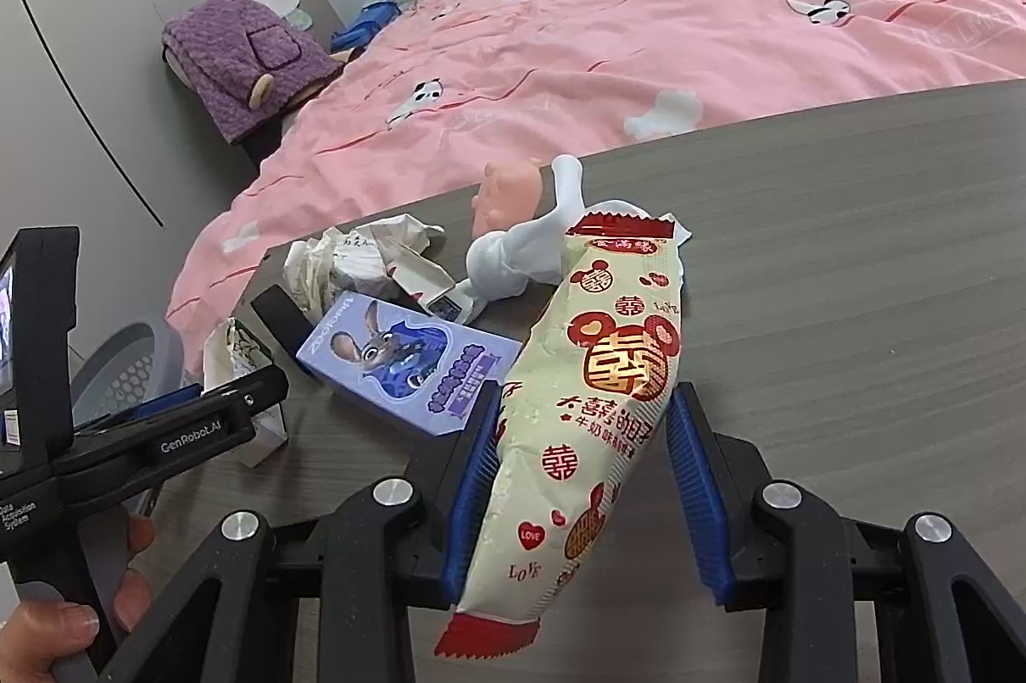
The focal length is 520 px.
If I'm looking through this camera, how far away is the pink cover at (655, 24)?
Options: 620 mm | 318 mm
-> 620 mm
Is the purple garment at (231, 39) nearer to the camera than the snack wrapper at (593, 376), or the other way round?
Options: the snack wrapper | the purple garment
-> the snack wrapper
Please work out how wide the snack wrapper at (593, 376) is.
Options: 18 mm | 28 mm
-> 28 mm
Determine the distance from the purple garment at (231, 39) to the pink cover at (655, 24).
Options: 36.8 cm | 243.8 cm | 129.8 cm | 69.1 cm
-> 129.8 cm
